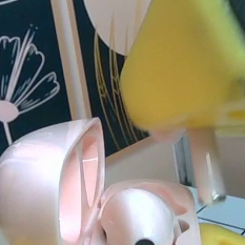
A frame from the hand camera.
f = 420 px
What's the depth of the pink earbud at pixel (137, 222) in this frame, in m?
Looks like 0.074 m.

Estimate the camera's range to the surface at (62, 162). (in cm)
Approximately 7.6 cm.

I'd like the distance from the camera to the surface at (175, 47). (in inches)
Around 3.1 in.

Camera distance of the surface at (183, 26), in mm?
It's roughly 76 mm from the lens.

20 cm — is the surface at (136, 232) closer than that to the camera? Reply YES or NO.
YES

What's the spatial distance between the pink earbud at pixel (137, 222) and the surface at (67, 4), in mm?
633 mm

